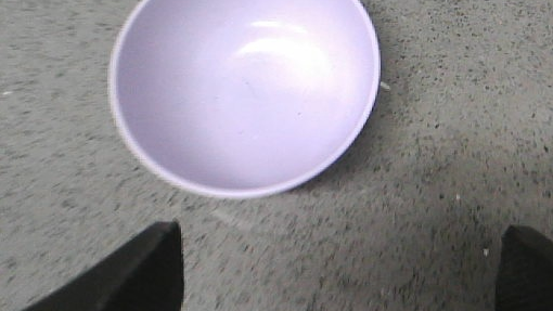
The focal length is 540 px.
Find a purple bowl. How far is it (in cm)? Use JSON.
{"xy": [245, 62], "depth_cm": 32.1}
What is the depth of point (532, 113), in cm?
31.8
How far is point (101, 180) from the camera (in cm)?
31.1
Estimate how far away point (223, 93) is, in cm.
31.6
